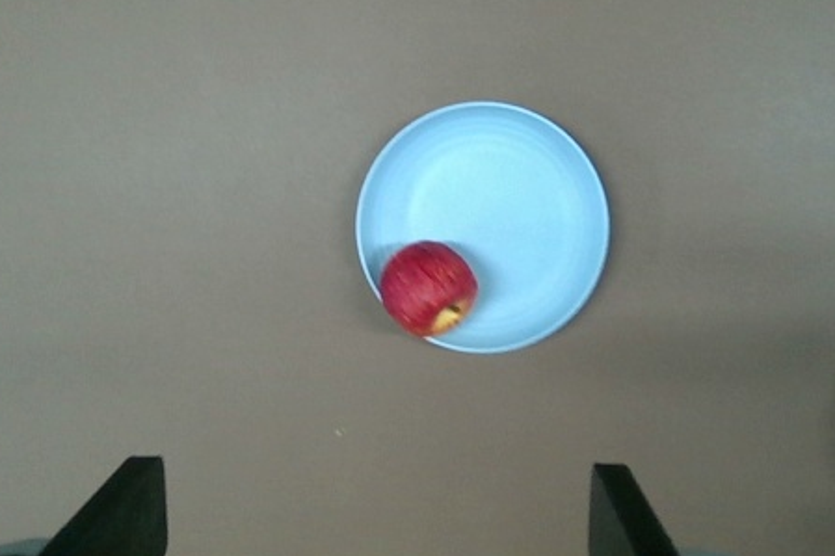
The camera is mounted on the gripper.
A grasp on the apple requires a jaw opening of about 6.7 cm.
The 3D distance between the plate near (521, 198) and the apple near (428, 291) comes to 11.7 cm.
